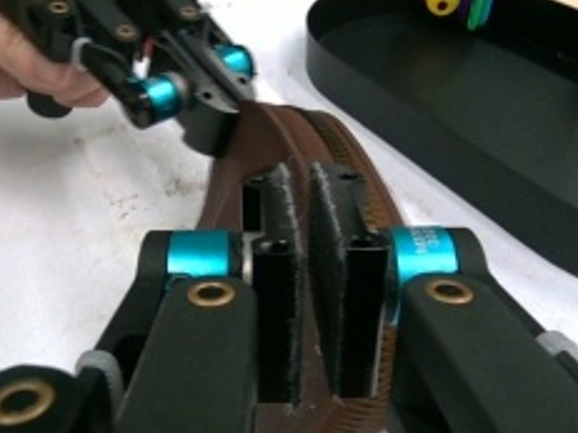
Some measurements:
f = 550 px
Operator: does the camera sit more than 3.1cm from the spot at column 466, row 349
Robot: yep
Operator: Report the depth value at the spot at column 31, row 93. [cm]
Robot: 26.0cm
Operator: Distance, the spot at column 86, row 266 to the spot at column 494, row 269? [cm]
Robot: 17.2cm
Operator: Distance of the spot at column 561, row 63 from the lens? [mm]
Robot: 351mm
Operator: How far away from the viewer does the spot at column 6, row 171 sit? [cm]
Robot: 27.7cm
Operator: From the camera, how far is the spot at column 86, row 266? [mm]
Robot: 228mm
